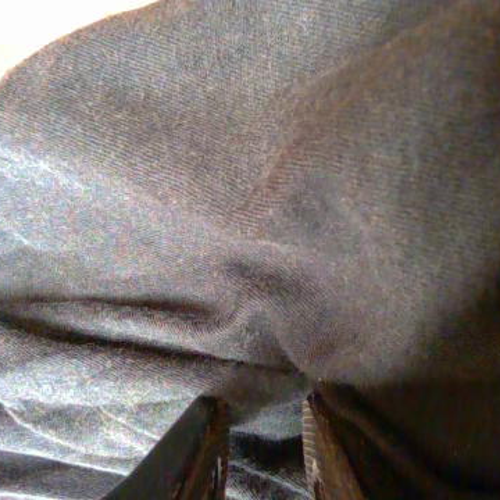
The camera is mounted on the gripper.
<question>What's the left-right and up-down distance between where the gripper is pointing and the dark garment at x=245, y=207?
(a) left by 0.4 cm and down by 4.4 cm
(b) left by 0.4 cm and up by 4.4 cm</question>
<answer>b</answer>
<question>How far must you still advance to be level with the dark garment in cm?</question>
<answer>0.6 cm</answer>
